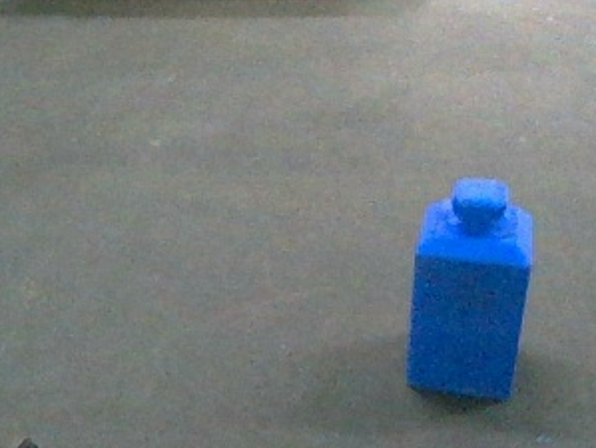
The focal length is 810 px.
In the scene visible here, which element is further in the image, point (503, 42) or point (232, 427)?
point (503, 42)

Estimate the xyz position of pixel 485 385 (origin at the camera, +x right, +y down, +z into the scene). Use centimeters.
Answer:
(8.1, 7.0, 34.5)

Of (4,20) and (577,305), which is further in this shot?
(4,20)

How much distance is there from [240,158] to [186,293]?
0.193m

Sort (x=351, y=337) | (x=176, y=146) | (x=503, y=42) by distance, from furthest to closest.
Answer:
1. (x=503, y=42)
2. (x=176, y=146)
3. (x=351, y=337)

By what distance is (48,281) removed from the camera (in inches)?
17.67

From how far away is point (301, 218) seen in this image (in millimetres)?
514

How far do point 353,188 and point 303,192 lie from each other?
0.113 feet

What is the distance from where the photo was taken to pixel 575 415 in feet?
1.110

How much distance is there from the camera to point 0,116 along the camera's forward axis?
702 millimetres

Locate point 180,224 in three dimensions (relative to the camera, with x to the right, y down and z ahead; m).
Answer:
(-0.074, 0.001, 0.509)

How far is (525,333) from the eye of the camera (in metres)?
0.393

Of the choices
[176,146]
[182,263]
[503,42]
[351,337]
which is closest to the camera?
[351,337]

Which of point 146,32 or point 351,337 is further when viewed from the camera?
point 146,32

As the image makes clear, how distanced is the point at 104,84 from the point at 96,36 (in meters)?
0.183

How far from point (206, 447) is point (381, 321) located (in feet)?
0.392

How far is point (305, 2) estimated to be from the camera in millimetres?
1090

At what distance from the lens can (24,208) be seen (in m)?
0.536

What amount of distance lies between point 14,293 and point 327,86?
408 millimetres

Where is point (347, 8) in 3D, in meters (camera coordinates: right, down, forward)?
(0.063, -0.272, 1.052)

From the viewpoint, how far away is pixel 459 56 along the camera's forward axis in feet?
2.807

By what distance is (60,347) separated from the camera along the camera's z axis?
1.285ft

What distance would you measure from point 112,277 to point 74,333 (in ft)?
0.177
